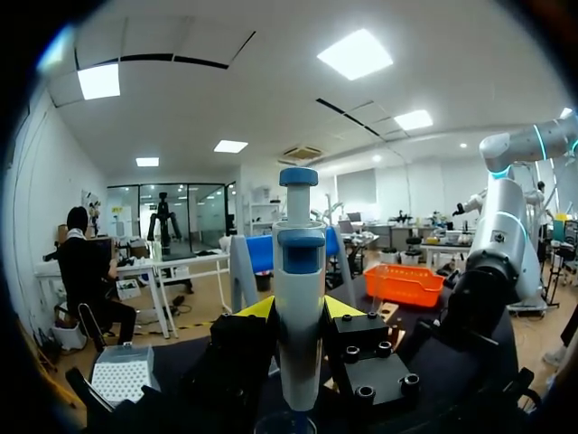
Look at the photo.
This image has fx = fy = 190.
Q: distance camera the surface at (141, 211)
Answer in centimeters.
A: 412.5 cm
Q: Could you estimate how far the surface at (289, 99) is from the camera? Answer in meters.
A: 2.153 m
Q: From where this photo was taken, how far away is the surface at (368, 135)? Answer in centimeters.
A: 327.1 cm
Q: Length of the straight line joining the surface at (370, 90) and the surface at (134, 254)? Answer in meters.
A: 4.787 m
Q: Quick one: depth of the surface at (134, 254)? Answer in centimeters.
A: 270.3 cm
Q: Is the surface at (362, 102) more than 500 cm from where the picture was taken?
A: no
